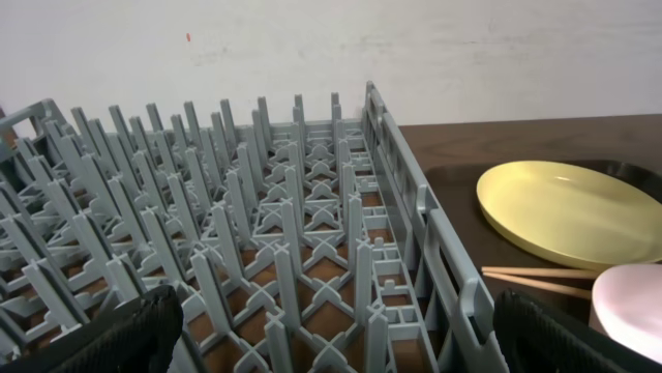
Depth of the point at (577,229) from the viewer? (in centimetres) 35.0 centimetres
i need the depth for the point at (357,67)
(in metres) 0.556 metres
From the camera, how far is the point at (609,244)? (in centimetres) 32.9 centimetres
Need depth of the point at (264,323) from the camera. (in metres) 0.268 metres
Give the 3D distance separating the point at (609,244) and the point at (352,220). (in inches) 10.5 inches
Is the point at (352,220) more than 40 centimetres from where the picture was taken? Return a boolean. false
